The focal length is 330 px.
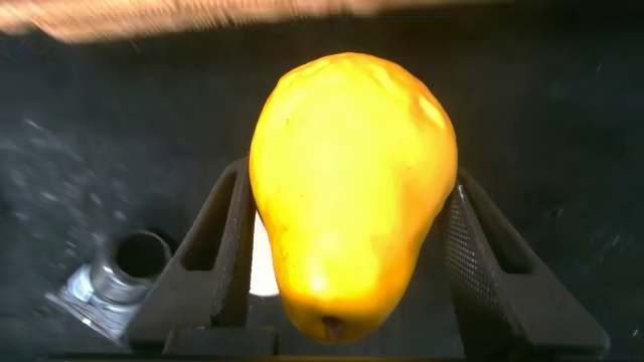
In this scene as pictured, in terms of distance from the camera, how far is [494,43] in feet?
0.615

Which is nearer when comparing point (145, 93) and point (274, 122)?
point (274, 122)

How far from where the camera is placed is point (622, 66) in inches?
7.26

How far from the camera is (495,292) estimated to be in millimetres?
83

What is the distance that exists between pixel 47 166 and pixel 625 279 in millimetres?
426

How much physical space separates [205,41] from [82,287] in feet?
0.642

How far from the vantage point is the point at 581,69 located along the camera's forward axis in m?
0.187

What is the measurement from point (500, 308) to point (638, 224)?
0.211 m

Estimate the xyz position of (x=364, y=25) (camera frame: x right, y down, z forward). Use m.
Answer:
(0.026, -0.093, 0.190)

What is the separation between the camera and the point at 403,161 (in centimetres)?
9.2

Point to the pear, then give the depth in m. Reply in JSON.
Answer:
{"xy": [351, 191], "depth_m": 0.087}

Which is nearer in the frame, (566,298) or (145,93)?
(566,298)

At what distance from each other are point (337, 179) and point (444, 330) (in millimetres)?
226

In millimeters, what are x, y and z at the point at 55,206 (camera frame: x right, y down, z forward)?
(-208, 17, 255)

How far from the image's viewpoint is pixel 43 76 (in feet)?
0.720

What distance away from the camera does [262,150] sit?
4.07 inches

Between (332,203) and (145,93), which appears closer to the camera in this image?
(332,203)

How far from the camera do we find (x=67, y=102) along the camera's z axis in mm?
224
